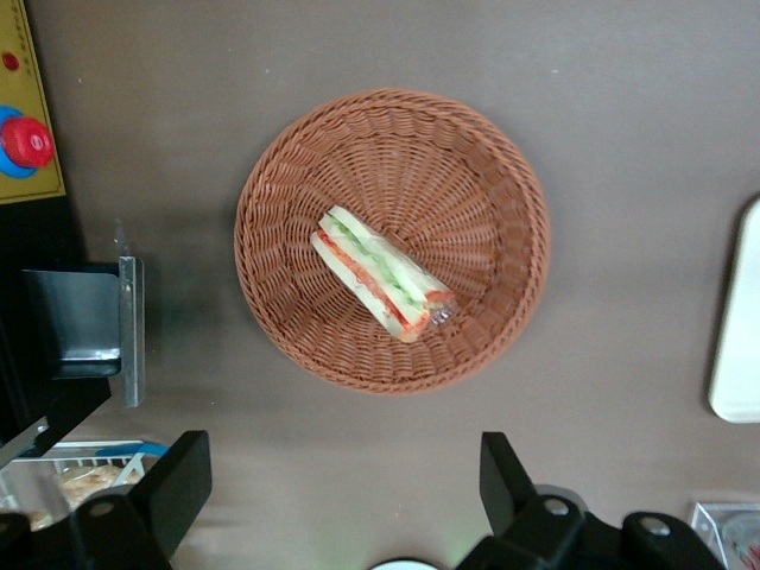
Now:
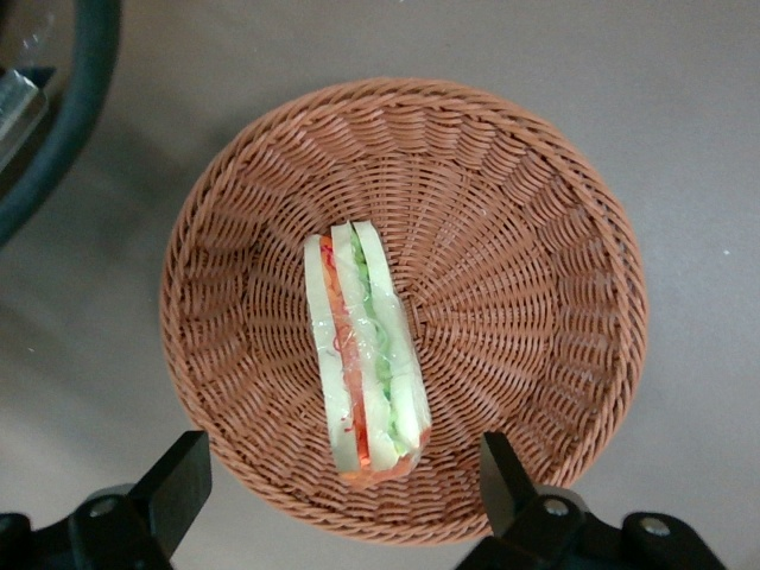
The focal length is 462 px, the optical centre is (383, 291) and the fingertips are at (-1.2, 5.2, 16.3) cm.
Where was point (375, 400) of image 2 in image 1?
[393, 293]
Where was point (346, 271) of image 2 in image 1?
[340, 240]
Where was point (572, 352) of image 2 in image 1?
[509, 234]
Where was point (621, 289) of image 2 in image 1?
[521, 183]
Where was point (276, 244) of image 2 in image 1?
[297, 252]
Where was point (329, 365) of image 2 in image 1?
[361, 292]
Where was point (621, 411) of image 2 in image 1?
[544, 259]
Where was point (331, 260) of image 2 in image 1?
[329, 240]
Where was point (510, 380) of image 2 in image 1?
[478, 264]
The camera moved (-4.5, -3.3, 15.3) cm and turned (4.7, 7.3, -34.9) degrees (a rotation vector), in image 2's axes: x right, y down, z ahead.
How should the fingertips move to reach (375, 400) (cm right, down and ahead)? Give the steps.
Match in image 1: (393, 293)
Lens distortion: small
Without the rotation = (393, 293) rotated by (-4.7, -7.3, 34.9) degrees = (323, 317)
Shift in y = 317 − 400 = -83 px
Pixels from centre = 317 − 291 = 26 px
Depth = (focal length × move down − pixels from centre × move ahead) ÷ shift = (462 × (-3.3) − 26 × 15.3) ÷ (-83) = (-1524.6 − 397.8) ÷ (-83) = -1922.4 ÷ (-83) = 23.2 cm
Right of the camera = (x − centre x) × depth ÷ focal length = (375 − 383) × 23.2 ÷ 462 = -0.4 cm
Down from the camera = (y − centre y) × depth ÷ focal length = (400 − 291) × 23.2 ÷ 462 = 5.5 cm
Offset = (right, down, depth) − fingertips = (-0.4, 5.5, 23.2) − (-1.2, 5.2, 16.3) = (0.8, 0.3, 6.9) cm
Is that point where the fingertips would close? no
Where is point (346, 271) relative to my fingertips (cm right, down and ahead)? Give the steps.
Match in image 1: (340, 240)
Lens distortion: small
Without the rotation = (340, 240) rotated by (-4.7, -7.3, 34.9) degrees = (310, 242)
Shift in x = 310 − 346 = -36 px
Pixels from centre = 310 − 383 = -73 px
Depth = (focal length × move right − pixels from centre × move ahead) ÷ shift = (462 × (-4.5) − (-73) × 15.3) ÷ (-36) = (-2079 − (-1116.9)) ÷ (-36) = -962.1 ÷ (-36) = 26.7 cm
Right of the camera = (x − centre x) × depth ÷ focal length = (346 − 383) × 26.7 ÷ 462 = -2.1 cm
Down from the camera = (y − centre y) × depth ÷ focal length = (271 − 291) × 26.7 ÷ 462 = -1.2 cm
Offset = (right, down, depth) − fingertips = (-2.1, -1.2, 26.7) − (-1.2, 5.2, 16.3) = (-0.9, -6.4, 10.4) cm
Is that point where the fingertips would close? no
